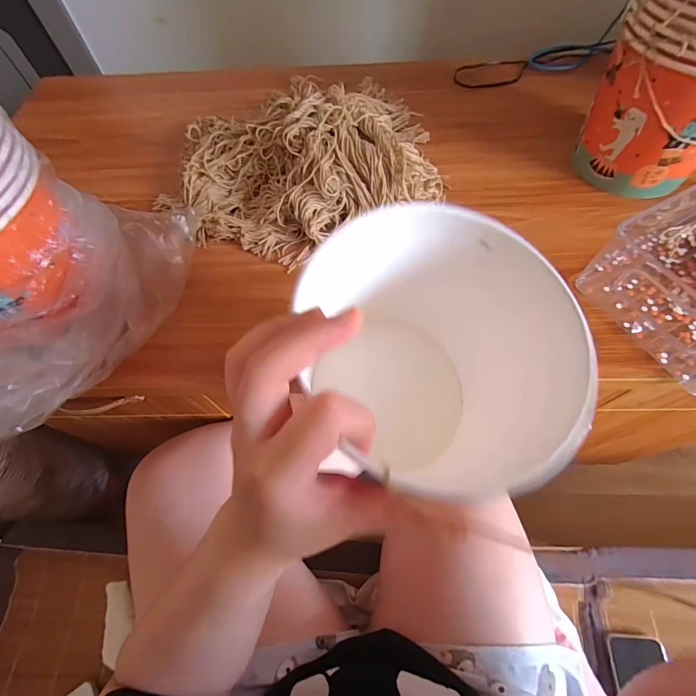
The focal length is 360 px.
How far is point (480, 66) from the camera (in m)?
0.552
